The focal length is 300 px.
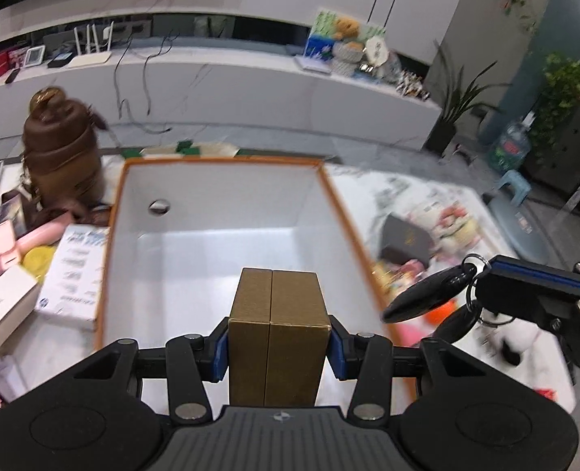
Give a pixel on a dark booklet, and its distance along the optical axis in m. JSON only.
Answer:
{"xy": [407, 239], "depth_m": 0.413}

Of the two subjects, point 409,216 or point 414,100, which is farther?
point 414,100

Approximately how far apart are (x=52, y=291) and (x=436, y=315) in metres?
0.447

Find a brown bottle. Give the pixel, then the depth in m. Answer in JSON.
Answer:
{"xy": [62, 150], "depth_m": 0.265}

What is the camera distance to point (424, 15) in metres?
1.221

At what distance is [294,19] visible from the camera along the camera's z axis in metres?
1.209

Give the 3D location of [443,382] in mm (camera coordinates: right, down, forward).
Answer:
(40, 38, 65)

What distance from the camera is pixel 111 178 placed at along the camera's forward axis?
398mm

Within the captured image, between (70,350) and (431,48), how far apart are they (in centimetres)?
199.2

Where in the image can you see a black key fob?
(422, 294)

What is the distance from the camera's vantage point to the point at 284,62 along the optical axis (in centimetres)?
125.8

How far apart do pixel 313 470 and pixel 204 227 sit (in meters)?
0.347

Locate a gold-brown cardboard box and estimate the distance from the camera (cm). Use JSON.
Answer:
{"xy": [278, 325], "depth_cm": 11.5}

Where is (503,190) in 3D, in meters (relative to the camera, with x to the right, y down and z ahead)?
(1.529, -0.339, 1.757)

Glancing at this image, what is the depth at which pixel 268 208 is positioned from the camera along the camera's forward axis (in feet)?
1.216

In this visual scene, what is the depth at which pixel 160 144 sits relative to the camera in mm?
1140

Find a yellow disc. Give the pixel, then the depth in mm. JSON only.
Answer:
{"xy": [38, 260], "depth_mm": 261}

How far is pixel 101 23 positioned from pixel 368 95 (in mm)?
1348

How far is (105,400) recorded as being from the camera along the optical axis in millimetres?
55

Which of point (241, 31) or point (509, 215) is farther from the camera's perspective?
point (241, 31)

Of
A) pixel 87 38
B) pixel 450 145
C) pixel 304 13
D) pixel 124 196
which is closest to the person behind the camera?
pixel 124 196

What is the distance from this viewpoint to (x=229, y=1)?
1.068 metres
